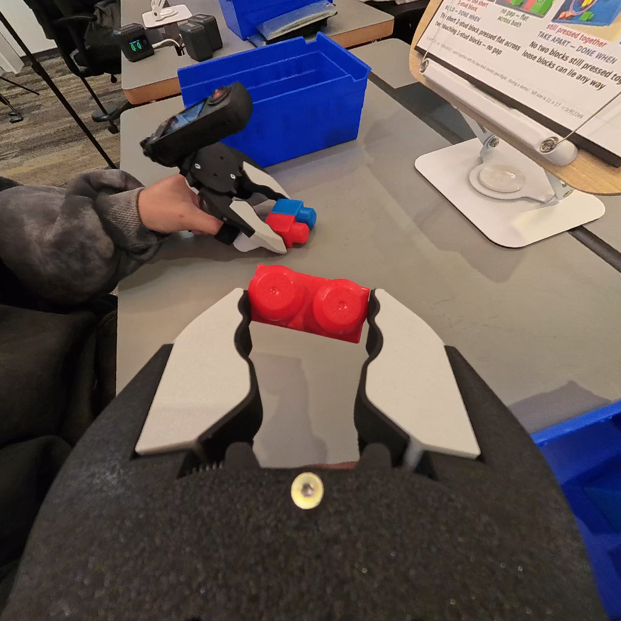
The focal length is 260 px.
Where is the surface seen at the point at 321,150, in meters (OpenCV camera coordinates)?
(0.021, -0.294, 0.480)

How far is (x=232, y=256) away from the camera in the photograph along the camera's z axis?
1.212 ft

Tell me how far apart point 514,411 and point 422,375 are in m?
0.23

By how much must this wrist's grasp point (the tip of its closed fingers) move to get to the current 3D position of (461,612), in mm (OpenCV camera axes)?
(22, 52, -107)

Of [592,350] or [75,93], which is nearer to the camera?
[592,350]

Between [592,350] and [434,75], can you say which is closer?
[592,350]

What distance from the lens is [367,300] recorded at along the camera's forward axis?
0.413 feet

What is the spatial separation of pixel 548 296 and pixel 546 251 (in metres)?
0.07

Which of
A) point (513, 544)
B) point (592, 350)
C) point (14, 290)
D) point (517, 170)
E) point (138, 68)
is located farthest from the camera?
point (138, 68)

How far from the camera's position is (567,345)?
0.868 feet

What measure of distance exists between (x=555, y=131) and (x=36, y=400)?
0.57 meters

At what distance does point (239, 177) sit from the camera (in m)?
0.32

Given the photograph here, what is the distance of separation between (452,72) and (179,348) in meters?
0.40

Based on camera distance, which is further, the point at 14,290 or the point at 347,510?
the point at 14,290

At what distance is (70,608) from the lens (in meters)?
0.04

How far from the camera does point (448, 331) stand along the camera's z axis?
284 millimetres

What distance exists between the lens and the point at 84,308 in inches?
15.76

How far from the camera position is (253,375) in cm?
7.9

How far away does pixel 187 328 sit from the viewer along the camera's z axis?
0.10 m

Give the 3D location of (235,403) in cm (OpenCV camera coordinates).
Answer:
(-2.0, 2.5, 7.0)

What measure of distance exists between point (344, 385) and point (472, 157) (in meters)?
0.43

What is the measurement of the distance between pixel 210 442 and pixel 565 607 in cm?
6.8

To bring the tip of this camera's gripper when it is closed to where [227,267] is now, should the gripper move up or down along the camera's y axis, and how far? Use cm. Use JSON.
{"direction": "up", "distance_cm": 5.0}

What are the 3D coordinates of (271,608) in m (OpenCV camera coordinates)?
(-0.006, 0.042, 0.037)

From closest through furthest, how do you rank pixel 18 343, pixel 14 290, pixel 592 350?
pixel 592 350, pixel 18 343, pixel 14 290

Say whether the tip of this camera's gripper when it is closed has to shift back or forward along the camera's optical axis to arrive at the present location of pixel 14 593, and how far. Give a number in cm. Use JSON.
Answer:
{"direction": "back", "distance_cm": 10.2}

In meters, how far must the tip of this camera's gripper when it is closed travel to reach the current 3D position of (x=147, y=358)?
0.25
